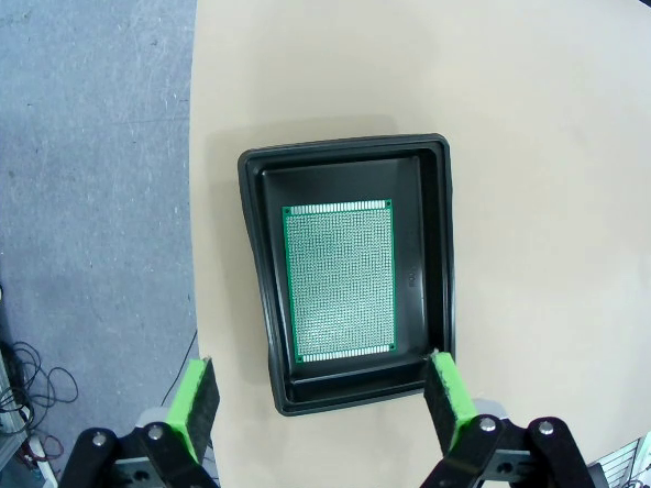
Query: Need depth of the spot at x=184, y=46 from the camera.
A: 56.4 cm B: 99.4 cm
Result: B
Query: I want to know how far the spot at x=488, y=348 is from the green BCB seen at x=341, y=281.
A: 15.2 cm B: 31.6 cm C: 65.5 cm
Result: A
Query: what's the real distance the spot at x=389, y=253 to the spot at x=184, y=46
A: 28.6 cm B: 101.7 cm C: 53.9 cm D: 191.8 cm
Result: B
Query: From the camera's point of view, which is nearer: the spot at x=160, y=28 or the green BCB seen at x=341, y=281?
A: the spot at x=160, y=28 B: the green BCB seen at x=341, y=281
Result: B
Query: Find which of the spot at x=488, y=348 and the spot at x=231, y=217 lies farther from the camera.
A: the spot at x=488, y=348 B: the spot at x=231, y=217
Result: A
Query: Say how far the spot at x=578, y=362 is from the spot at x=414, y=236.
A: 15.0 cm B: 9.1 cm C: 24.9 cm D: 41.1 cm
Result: C
